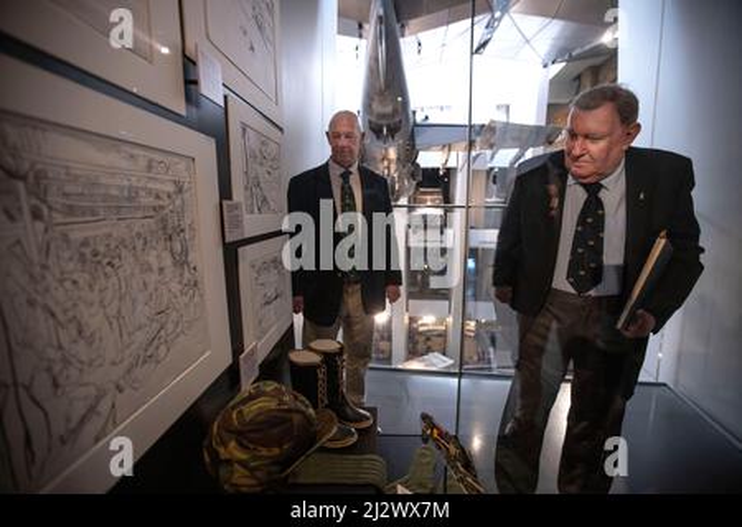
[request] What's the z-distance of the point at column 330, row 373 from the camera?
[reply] 1.05 m, roughly.
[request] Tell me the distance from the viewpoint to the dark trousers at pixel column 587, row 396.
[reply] The depth is 1.23 m.
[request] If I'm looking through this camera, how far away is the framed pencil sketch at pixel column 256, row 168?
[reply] About 1.20 m from the camera.
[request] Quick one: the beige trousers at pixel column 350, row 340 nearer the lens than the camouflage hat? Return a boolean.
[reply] false
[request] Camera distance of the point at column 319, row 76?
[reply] It's 1.62 m away.
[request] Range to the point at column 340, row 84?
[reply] Around 1.69 m.
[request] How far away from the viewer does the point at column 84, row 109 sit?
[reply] 0.62 m from the camera.
